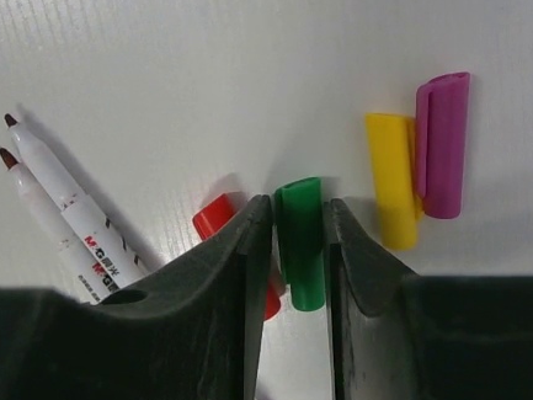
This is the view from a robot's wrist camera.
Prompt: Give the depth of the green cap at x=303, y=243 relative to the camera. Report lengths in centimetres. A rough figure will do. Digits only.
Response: 14

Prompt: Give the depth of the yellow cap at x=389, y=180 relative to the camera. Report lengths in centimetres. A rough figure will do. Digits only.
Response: 14

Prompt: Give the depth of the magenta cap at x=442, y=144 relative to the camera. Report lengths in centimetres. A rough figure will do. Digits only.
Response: 14

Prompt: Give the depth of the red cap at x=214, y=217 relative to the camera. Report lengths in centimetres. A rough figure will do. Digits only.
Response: 14

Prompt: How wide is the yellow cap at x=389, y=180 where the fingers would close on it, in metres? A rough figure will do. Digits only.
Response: 0.01

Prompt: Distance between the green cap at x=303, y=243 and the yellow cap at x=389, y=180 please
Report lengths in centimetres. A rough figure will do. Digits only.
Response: 3

